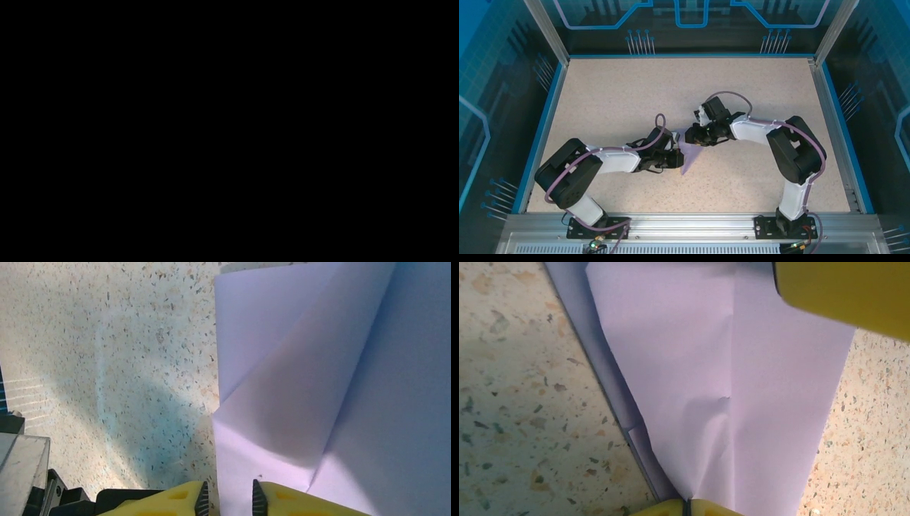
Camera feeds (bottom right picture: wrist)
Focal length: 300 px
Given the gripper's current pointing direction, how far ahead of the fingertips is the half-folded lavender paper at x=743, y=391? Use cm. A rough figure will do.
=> roughly 3cm
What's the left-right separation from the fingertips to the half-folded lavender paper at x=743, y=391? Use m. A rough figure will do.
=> right 0.02m
